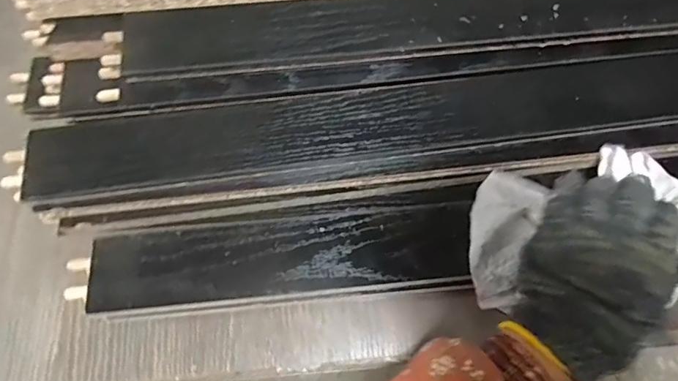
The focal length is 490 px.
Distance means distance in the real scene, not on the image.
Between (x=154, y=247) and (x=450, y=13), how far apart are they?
27.8 centimetres

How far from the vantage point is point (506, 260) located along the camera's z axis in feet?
1.106

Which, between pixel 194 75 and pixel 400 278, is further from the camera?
pixel 194 75

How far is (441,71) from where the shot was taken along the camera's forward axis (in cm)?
37.6

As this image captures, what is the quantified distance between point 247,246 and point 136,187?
0.089 meters

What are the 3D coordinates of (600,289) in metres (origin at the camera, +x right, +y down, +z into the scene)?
(0.155, 0.059, 0.273)

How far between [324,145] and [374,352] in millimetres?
159

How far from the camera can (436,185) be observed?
38.5 cm

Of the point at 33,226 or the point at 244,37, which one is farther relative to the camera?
the point at 33,226

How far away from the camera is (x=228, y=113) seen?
0.379m

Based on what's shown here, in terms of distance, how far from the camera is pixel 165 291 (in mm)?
356

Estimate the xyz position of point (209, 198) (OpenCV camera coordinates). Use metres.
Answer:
(-0.094, 0.006, 0.388)

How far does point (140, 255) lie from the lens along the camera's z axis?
0.363 metres

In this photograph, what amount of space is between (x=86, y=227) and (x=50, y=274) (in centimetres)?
5.2

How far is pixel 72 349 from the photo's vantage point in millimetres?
392

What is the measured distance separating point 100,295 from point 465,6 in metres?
0.335

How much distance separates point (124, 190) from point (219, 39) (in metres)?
0.130

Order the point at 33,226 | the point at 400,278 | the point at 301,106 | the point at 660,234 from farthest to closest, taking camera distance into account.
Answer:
the point at 33,226 > the point at 301,106 > the point at 400,278 > the point at 660,234

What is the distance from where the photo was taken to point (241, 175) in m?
0.372

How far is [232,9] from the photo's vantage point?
1.313ft

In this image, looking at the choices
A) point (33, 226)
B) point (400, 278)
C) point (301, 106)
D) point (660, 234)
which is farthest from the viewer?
point (33, 226)

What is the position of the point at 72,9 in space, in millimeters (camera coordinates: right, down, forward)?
(-204, -142, 420)

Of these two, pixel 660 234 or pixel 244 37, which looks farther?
pixel 244 37
